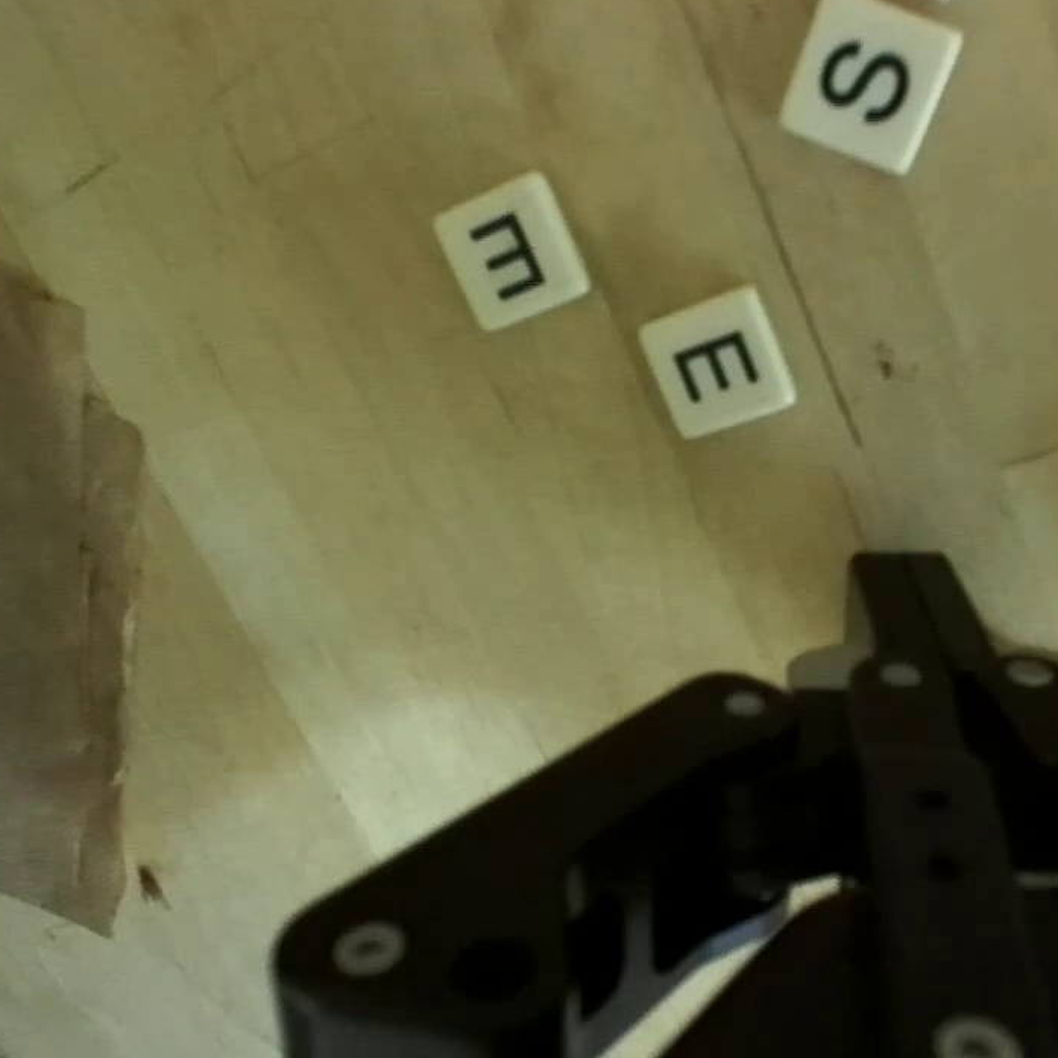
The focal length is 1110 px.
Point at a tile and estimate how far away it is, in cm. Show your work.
Location: (876, 61)
Edges: (801, 53), (937, 106)
Size in the image = √((937 - 801)² + (106 - 53)²) = 146 px
Real size ≈ 1.9 cm
Distance = focal length · real size / size in the image = 1110 · 1.9 / 146 = 14.4 cm
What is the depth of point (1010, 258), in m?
0.153
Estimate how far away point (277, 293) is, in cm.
18.1
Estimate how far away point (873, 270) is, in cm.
15.8
